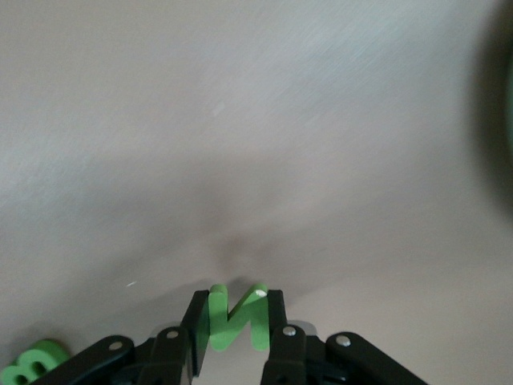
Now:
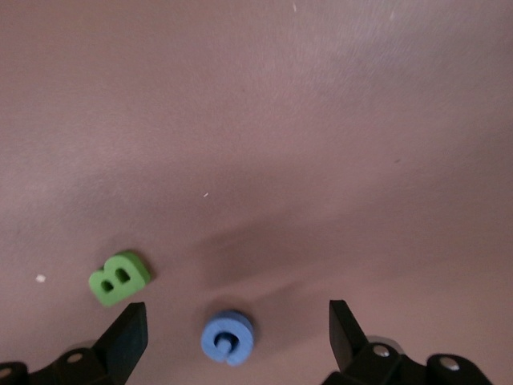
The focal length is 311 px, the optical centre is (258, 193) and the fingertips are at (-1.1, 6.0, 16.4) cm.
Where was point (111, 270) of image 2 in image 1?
[26, 364]
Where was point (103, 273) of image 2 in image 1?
[17, 367]
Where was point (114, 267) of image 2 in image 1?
[29, 361]
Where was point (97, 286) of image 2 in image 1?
[8, 382]
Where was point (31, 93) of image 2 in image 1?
out of view
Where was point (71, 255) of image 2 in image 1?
out of view
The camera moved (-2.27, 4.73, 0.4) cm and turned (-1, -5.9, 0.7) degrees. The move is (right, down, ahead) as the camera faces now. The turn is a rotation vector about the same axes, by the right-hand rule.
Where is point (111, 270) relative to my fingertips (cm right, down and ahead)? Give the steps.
Match in image 1: (26, 364)
Lens distortion: small
Corrected for the turn = (26, 364) rotated by (1, 5.9, -0.7) degrees = (76, 348)
Disparity in y = 348 - 270 = 78 px
Pixels from centre = 348 - 193 = 155 px
Depth = (focal length * move down - pixels from centre * move ahead) / disparity = (311 * 4.73 - 155 * 0.4) / 78 = (1471.03 - 62) / 78 = 1409.03 / 78 = 18.1 cm
Right of the camera = (x - centre x) * depth / focal length = (111 - 258) * 18.1 / 311 = -8.6 cm
Down from the camera = (y - centre y) * depth / focal length = (270 - 193) * 18.1 / 311 = 4.5 cm
From the fingertips = (right, down, depth) - fingertips = (-8.6, 4.5, 18.1) - (-1.1, 6.0, 16.4) = (-7.5, -1.5, 1.7) cm
Is that point where the fingertips would close? no
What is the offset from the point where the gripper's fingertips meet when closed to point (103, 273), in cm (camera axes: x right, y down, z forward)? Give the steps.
Match in image 1: (17, 367)
Lens distortion: small
Corrected for the turn = (17, 367) rotated by (1, 5.9, -0.7) degrees = (68, 351)
Disparity in y = 351 - 273 = 78 px
Pixels from centre = 351 - 193 = 158 px
Depth = (focal length * move down - pixels from centre * move ahead) / disparity = (311 * 4.73 - 158 * 0.4) / 78 = (1471.03 - 63.2) / 78 = 1407.83 / 78 = 18.0 cm
Right of the camera = (x - centre x) * depth / focal length = (103 - 258) * 18.0 / 311 = -9.0 cm
Down from the camera = (y - centre y) * depth / focal length = (273 - 193) * 18.0 / 311 = 4.6 cm
From the fingertips = (right, down, depth) - fingertips = (-9.0, 4.6, 18.0) - (-1.1, 6.0, 16.4) = (-7.9, -1.4, 1.6) cm
Is that point where the fingertips would close? no
